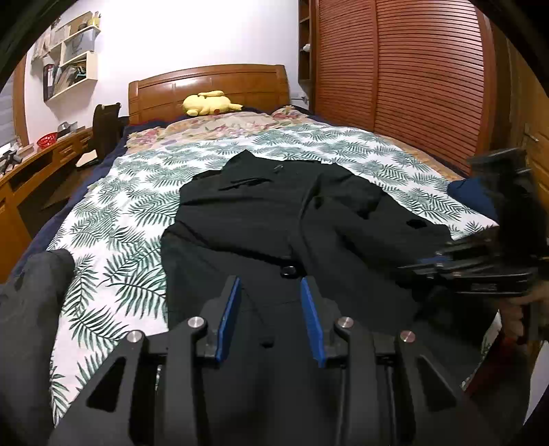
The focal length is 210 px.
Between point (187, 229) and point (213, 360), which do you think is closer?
point (213, 360)

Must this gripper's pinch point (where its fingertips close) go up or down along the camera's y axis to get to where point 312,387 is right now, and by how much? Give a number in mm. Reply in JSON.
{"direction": "down", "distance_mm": 98}

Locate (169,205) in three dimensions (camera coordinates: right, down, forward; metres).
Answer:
(-0.229, -0.051, 0.429)

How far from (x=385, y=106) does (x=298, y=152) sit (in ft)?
2.33

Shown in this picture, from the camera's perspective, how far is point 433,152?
28.70 inches

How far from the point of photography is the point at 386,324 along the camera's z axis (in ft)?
0.59

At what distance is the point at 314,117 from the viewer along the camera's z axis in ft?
4.70

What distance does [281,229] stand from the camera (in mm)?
336

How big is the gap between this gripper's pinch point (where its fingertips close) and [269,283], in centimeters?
12.0

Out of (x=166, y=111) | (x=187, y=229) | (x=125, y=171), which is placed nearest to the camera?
(x=187, y=229)

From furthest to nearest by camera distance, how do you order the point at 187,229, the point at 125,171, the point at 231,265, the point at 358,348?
the point at 125,171
the point at 187,229
the point at 231,265
the point at 358,348

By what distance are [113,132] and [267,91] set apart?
1364 millimetres

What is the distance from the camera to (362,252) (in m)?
0.25

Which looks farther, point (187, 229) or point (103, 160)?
point (103, 160)

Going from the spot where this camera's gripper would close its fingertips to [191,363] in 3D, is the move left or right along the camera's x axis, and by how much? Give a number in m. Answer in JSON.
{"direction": "left", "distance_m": 0.026}

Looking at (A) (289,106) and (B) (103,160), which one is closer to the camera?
(B) (103,160)

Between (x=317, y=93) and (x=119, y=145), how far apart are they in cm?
158.2

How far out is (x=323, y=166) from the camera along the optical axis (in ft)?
1.80

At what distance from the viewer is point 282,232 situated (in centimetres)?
32.7

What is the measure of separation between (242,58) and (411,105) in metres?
1.56

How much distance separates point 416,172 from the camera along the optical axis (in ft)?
1.87

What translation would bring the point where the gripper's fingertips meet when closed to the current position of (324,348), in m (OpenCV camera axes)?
(0.020, 0.010, -0.063)

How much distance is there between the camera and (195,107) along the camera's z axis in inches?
52.71

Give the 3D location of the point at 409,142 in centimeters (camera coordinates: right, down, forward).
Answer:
(70.1, -44.1, 85.2)

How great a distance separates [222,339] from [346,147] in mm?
824

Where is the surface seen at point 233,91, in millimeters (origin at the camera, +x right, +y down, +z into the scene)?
(-343, -1202, 1546)

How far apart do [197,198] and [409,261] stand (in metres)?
0.38
